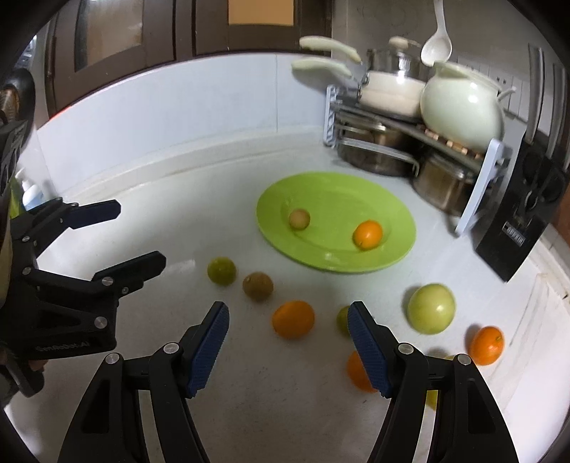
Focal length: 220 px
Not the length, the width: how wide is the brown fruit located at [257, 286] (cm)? 2.9 cm
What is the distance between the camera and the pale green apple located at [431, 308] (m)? 0.158 m
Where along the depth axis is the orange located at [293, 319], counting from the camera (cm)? 16.9 cm
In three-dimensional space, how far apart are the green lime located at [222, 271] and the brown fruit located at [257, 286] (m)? 0.042 m
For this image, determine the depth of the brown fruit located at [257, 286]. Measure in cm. 19.7 cm
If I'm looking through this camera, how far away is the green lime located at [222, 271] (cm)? 21.1 cm
